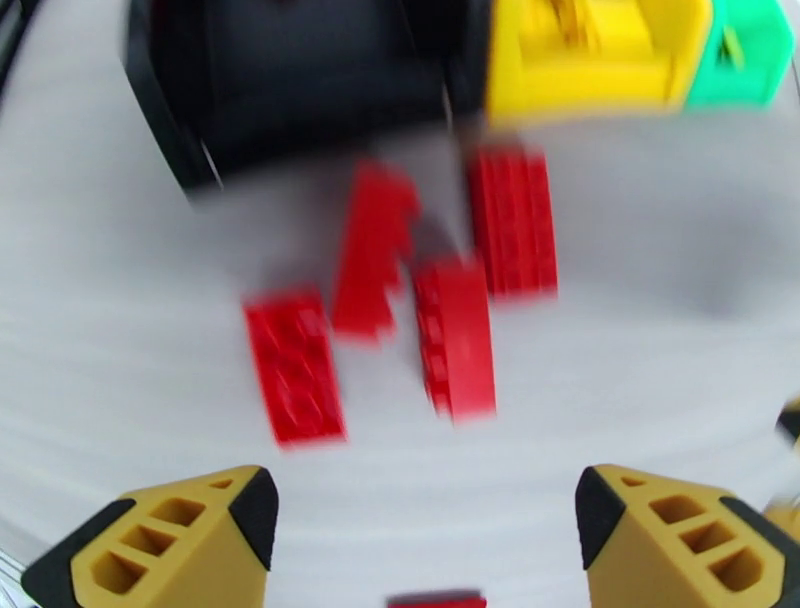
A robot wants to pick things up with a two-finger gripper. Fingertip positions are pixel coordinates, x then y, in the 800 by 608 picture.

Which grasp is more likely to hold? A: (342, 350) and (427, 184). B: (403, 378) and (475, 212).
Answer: A

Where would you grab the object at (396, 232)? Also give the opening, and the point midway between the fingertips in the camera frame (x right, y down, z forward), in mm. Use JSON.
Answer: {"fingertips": [[345, 346], [397, 169]], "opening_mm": 78, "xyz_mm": [-18, -16, 175]}

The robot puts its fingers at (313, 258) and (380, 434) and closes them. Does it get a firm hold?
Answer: No

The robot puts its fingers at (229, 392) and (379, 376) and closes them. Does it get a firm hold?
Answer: Yes

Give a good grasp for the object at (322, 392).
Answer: [[246, 272], [341, 449]]

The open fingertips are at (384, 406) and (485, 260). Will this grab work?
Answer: No

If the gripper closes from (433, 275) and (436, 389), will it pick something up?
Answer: No

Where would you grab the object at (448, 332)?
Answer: [[394, 341], [495, 324]]

